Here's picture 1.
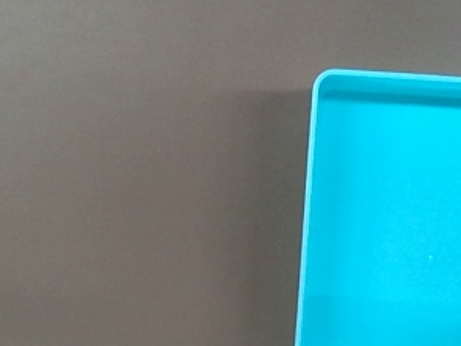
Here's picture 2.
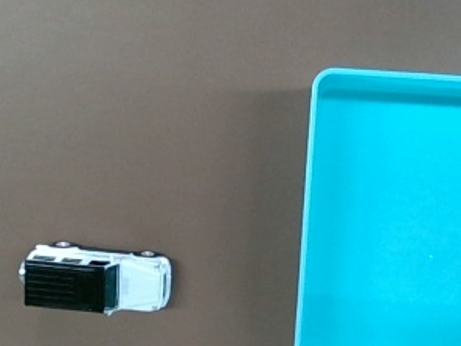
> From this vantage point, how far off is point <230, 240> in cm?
55.6 cm
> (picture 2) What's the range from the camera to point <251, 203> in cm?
55.0 cm
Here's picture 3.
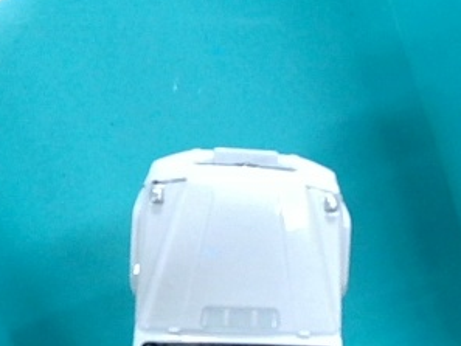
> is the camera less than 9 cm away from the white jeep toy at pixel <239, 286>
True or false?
false
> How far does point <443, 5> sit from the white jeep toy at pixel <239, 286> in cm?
13.5 cm
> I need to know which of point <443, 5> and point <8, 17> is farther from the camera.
point <8, 17>
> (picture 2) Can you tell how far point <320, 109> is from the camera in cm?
53.2 cm
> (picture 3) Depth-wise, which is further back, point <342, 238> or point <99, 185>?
point <99, 185>
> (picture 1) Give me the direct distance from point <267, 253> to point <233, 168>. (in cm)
8.5 cm
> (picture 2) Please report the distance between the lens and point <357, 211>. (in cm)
54.0 cm
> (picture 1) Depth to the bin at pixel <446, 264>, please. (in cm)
54.0 cm
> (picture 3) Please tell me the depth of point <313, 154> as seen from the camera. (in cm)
27.1 cm
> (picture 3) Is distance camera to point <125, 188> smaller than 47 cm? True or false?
true
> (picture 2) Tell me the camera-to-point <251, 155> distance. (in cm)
54.5 cm
